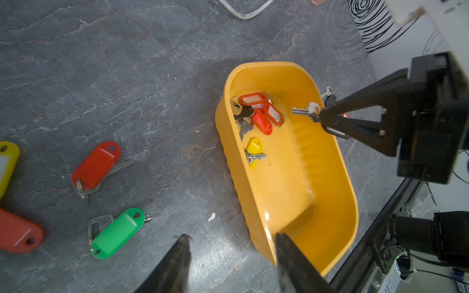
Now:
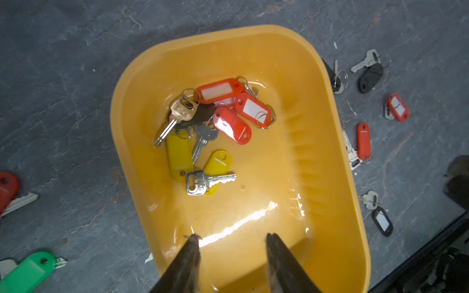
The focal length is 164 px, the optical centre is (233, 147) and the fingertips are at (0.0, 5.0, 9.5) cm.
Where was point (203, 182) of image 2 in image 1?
[249, 157]
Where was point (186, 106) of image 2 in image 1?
[234, 106]
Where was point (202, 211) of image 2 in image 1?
[248, 180]
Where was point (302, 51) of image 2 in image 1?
[305, 78]
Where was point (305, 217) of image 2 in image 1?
[309, 188]
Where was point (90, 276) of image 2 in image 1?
[168, 232]
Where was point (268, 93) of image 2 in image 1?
[279, 105]
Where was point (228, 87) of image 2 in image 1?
[258, 97]
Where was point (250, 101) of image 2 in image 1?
[271, 107]
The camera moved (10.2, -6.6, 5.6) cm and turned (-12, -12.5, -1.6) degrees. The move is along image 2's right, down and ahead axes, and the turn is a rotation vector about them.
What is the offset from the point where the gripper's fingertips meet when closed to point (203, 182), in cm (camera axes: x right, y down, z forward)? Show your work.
Same point in image 1: (249, 157)
Lens distortion: small
Corrected for the turn = (249, 157) rotated by (12, 12.5, 1.6) degrees = (287, 123)
Shift in x = 287 − 203 = 84 px
Pixels from centre = 287 − 233 = 54 px
Depth = (focal length × move right − pixels from centre × move ahead) ÷ shift = (164 × 10.2 − 54 × 5.6) ÷ 84 = (1672.8 − 302.4) ÷ 84 = 1370.4 ÷ 84 = 16.3 cm
Right of the camera ≈ -2.9 cm
Down from the camera ≈ 3.3 cm
Offset = (right, down, depth) − fingertips = (-2.9, 3.3, 16.3) − (0.0, 5.0, 9.5) = (-2.9, -1.7, 6.8) cm
Is that point where the fingertips would close? no
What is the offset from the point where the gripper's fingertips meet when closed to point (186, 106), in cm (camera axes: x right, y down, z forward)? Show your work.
Same point in image 1: (234, 106)
Lens distortion: small
Corrected for the turn = (234, 106) rotated by (12, 12.5, 1.6) degrees = (274, 66)
Shift in x = 274 − 186 = 88 px
Pixels from centre = 274 − 233 = 41 px
Depth = (focal length × move right − pixels from centre × move ahead) ÷ shift = (164 × 10.2 − 41 × 5.6) ÷ 88 = (1672.8 − 229.6) ÷ 88 = 1443.2 ÷ 88 = 16.4 cm
Right of the camera ≈ -4.7 cm
Down from the camera ≈ -3.9 cm
Offset = (right, down, depth) − fingertips = (-4.7, -3.9, 16.4) − (0.0, 5.0, 9.5) = (-4.7, -8.9, 6.9) cm
Is that point where the fingertips would close? no
